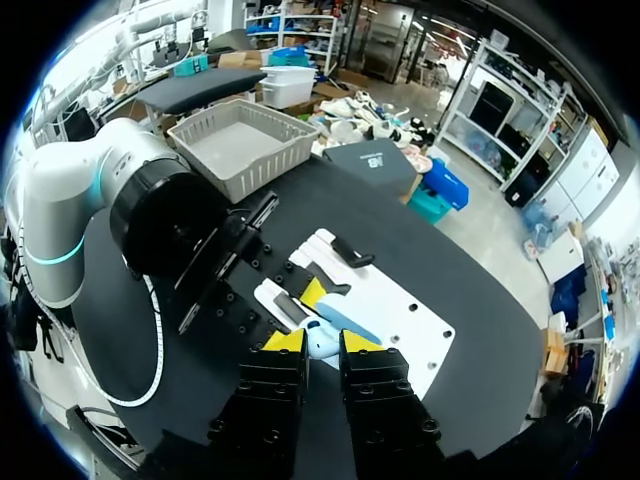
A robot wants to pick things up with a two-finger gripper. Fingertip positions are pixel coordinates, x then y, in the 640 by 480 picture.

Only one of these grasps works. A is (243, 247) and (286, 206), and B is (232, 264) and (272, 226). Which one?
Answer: A

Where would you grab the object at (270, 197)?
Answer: [[255, 217], [279, 233]]

